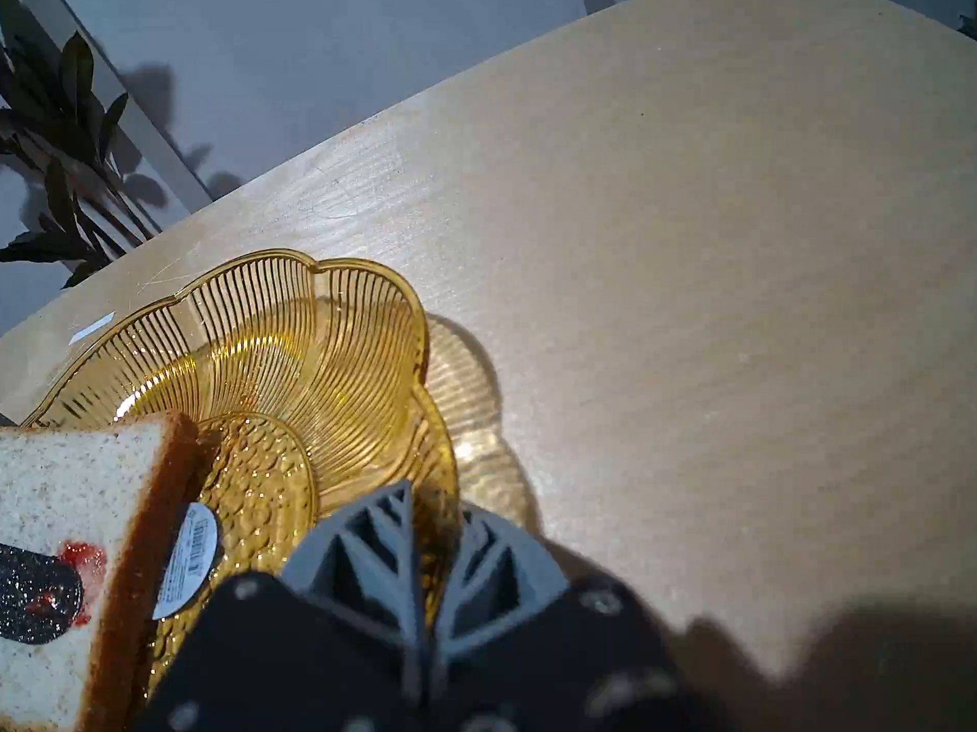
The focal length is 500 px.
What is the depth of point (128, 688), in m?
0.135
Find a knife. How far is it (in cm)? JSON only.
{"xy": [12, 593], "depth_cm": 14.0}
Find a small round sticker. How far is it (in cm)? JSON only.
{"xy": [199, 532], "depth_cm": 16.0}
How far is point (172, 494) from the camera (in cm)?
17.1
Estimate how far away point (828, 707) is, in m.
0.071
